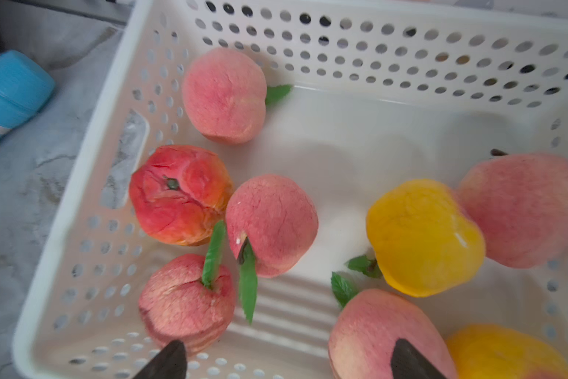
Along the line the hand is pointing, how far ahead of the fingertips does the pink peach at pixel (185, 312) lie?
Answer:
The pink peach at pixel (185, 312) is 51 millimetres ahead.
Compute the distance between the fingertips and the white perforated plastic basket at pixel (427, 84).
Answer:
217 millimetres away.
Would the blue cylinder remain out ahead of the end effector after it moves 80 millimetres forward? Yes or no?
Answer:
yes
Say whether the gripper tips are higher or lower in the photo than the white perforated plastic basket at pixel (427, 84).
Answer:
In the photo, the gripper tips appear lower than the white perforated plastic basket at pixel (427, 84).
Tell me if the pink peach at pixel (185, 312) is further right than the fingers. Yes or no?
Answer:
no
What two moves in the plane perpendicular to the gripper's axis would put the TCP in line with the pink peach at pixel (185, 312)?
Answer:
To center the pink peach at pixel (185, 312) on the tool axis, the gripper moves 67 millimetres to the left and 36 millimetres down.
